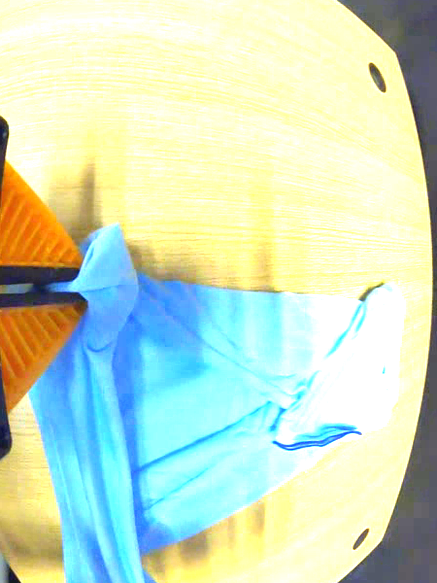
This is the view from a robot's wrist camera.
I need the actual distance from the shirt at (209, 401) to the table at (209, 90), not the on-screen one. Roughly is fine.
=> 0.26m
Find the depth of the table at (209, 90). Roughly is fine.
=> 0.24m
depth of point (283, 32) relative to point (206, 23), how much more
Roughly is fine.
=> 0.05m
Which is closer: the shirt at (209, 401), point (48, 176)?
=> Point (48, 176)
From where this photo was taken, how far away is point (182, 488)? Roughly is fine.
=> 0.22m
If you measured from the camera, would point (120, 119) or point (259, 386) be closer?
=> Point (120, 119)
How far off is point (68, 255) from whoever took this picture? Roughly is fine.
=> 0.12m
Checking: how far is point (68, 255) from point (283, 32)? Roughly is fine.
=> 0.39m
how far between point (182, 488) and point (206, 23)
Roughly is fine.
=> 0.44m
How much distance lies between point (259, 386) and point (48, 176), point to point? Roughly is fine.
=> 0.25m
